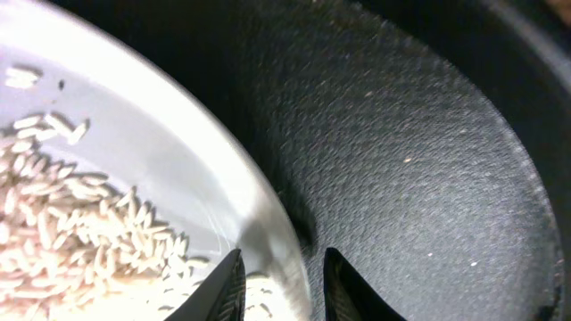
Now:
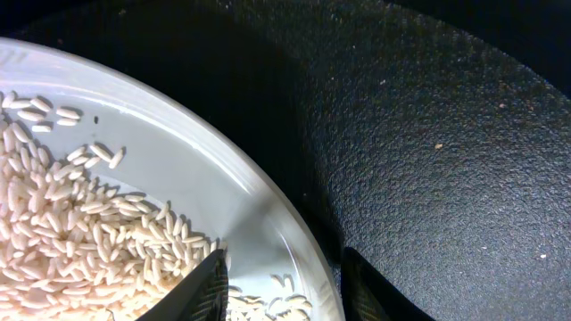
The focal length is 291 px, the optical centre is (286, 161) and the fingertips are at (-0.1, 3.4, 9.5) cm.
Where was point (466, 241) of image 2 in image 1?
[416, 248]
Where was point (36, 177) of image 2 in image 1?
out of view
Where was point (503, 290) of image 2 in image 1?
[438, 292]
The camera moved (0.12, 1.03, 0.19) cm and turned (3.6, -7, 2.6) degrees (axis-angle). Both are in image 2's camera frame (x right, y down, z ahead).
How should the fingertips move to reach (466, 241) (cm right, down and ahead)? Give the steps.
In image 1: (416, 248)
Lens distortion: small
With the camera's turn undone = (416, 248) rotated by (-3.6, 7, -2.6) degrees = (470, 268)
Shift in y = 268 - 241 = 27 px
Pixels from centre = 268 - 161 = 107 px
Depth = (focal length * move down - pixels from centre * move ahead) / shift = (291 * 1.03 - 107 * 0.19) / 27 = (299.73 - 20.33) / 27 = 279.4 / 27 = 10.3 cm
Right of the camera = (x - centre x) * depth / focal length = (466 - 286) * 10.3 / 291 = 6.4 cm
Down from the camera = (y - centre y) * depth / focal length = (241 - 161) * 10.3 / 291 = 2.8 cm
From the fingertips = (right, down, depth) - fingertips = (6.4, 2.8, 10.3) - (-0.1, 3.4, 9.5) = (6.5, -0.6, 0.8) cm
Between the fingers? no
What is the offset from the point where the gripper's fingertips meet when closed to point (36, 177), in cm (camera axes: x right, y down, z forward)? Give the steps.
In image 1: out of view, so can't triangulate
Estimated depth ~ 8.6 cm
Right of the camera = (x - centre x) * depth / focal length = (36 - 286) * 8.6 / 291 = -7.4 cm
Down from the camera = (y - centre y) * depth / focal length = (177 - 161) * 8.6 / 291 = 0.5 cm
From the fingertips = (right, down, depth) - fingertips = (-7.4, 0.5, 8.6) - (-0.1, 3.4, 9.5) = (-7.3, -2.9, -0.9) cm
Between the fingers? no
